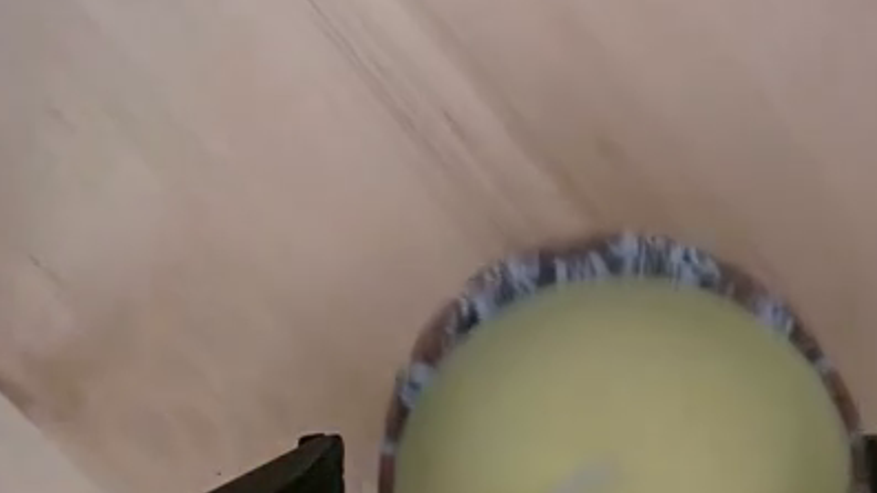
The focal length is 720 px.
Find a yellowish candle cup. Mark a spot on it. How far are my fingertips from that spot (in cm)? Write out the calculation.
Where the fingertips would meet: pixel (611, 475), depth ≈ 11.0 cm
Yellowish candle cup: pixel (619, 478), depth ≈ 9.0 cm
Forward = object depth - fingertip depth = 9.0 - 11.0 = -2.0 cm
Right of the fingertips ≈ -0.1 cm
Down from the fingertips ≈ -0.3 cm
Distance = sqrt(forward^2 + right^2 + down^2) = sqrt((-2.0)^2 + (-0.1)^2 + (-0.3)^2) = 2.0 cm
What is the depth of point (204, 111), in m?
0.112
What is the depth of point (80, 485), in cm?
12.4
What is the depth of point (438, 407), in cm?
8.4
